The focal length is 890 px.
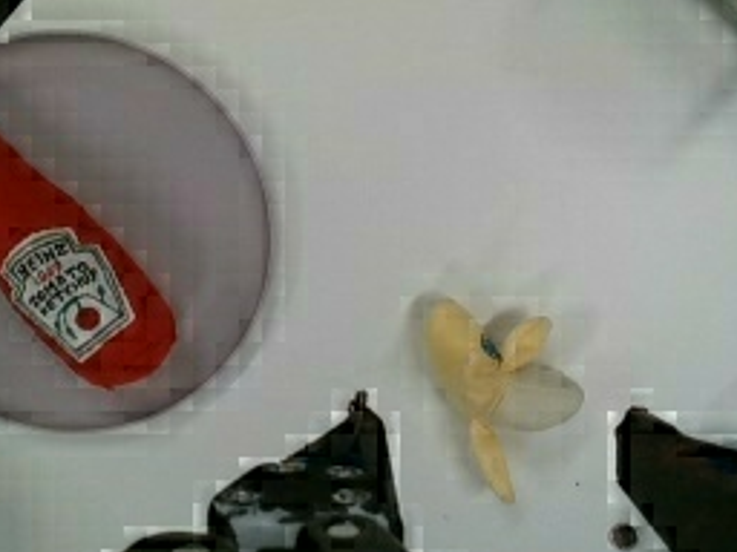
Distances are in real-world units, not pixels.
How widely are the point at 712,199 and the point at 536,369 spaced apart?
15.4 centimetres

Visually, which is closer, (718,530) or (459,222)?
(718,530)

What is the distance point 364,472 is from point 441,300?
43.4cm

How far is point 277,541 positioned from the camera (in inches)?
4.34

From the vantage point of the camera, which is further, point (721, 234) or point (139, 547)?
point (721, 234)

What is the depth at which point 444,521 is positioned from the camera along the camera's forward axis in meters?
0.557

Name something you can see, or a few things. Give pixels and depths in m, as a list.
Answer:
- banana (493, 375): 0.554 m

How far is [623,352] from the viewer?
1.860ft

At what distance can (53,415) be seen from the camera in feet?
1.814

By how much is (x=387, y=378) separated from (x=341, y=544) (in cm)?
45.7

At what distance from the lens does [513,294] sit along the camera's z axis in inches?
22.17

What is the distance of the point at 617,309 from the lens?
1.859 feet

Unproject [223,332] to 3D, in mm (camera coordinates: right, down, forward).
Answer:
(-92, 36, 556)

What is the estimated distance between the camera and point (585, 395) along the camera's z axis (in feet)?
1.853

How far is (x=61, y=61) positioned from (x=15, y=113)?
4.4 centimetres

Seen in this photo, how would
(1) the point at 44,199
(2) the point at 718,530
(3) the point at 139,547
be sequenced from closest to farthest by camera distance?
1. (3) the point at 139,547
2. (2) the point at 718,530
3. (1) the point at 44,199

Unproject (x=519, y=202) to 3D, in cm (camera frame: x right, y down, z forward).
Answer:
(9.6, -4.6, 56.6)

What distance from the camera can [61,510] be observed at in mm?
558
